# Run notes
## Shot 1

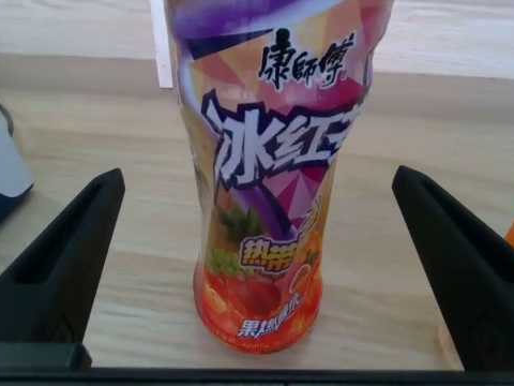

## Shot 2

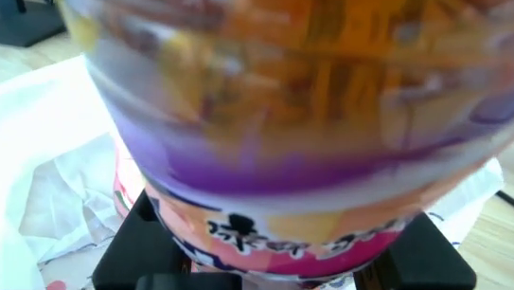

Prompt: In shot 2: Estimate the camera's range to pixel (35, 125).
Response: about 19.7cm

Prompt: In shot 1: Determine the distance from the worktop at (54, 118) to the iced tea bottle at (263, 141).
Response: about 34.9cm

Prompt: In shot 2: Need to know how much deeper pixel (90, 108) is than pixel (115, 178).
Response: about 5.4cm

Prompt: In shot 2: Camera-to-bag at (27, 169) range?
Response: about 21.8cm

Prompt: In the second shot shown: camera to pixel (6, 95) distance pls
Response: about 17.2cm

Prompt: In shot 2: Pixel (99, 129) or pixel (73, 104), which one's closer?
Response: pixel (73, 104)

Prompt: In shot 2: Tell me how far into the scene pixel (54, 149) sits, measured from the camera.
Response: about 23.0cm

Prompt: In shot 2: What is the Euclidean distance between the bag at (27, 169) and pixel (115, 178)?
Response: about 9.6cm

